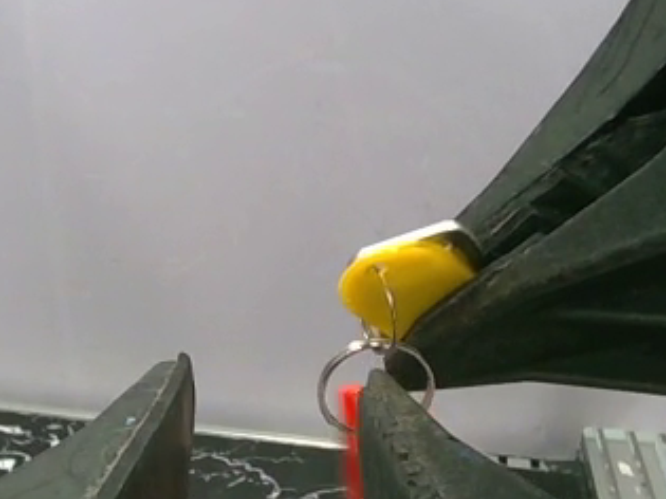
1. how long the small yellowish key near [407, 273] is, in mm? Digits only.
25
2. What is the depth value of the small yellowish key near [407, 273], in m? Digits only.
0.150
